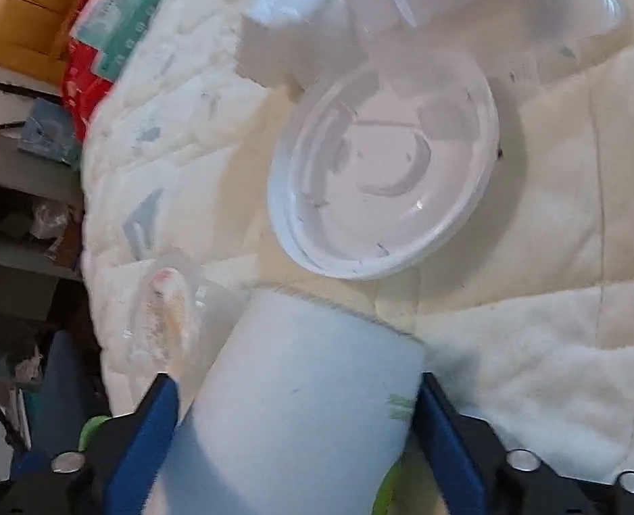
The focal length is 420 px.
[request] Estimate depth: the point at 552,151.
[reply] 4.4 in
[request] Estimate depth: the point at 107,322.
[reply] 11.6 in
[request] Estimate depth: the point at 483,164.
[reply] 4.8 in
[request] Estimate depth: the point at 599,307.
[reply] 3.8 in
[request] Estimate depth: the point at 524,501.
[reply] 2.6 in
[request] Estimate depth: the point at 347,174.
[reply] 6.9 in
